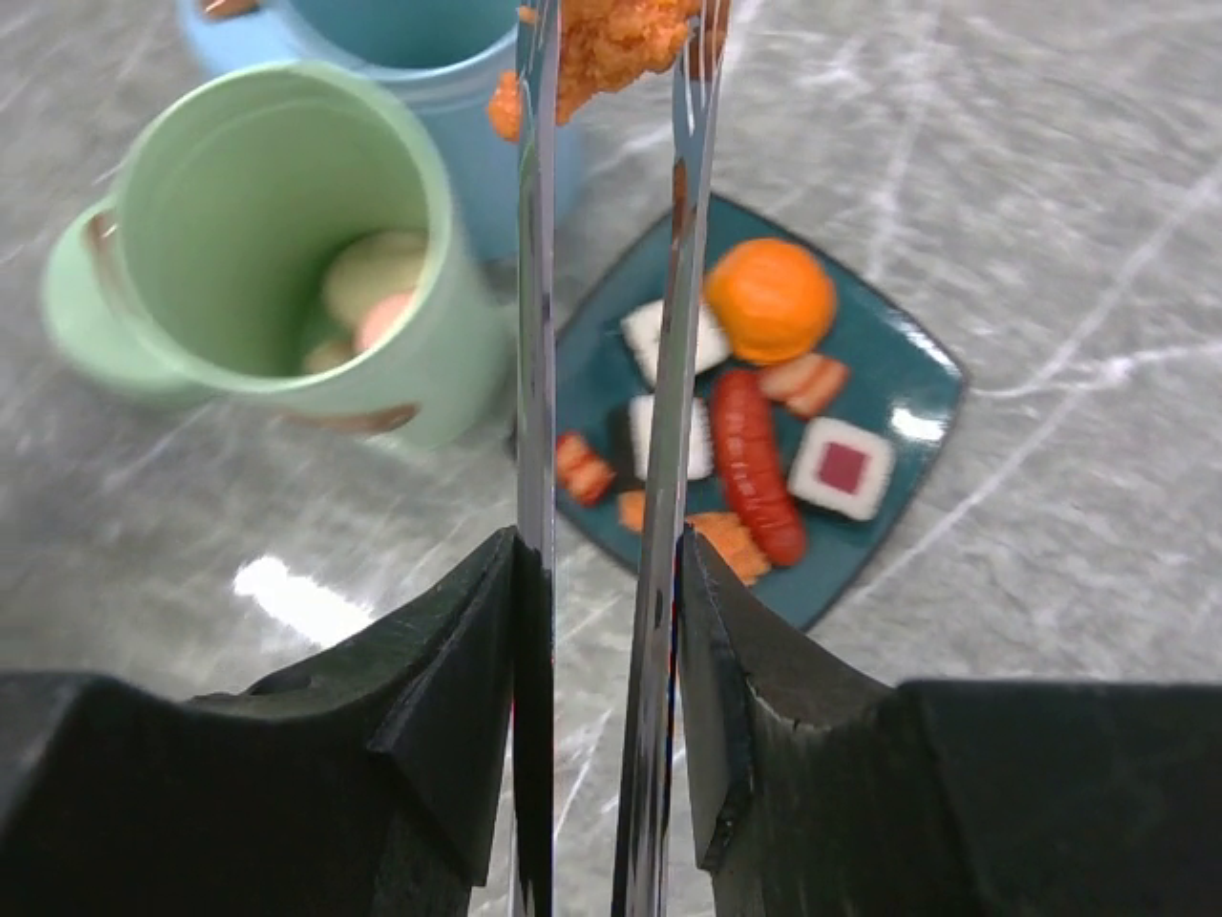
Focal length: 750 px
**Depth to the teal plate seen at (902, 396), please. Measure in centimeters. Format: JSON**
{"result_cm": 37.3}

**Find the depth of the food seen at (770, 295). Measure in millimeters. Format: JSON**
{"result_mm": 353}

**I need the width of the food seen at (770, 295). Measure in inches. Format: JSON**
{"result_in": 2.2}

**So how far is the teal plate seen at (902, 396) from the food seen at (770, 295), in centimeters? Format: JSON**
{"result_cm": 8.6}

